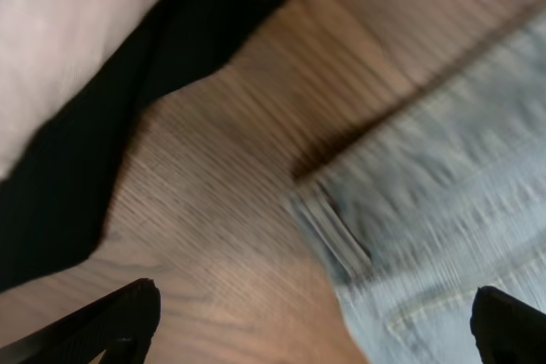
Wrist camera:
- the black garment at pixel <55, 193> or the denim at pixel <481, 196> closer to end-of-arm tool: the denim
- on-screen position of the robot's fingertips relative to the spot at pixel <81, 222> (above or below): below
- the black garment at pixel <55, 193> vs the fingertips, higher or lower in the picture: higher
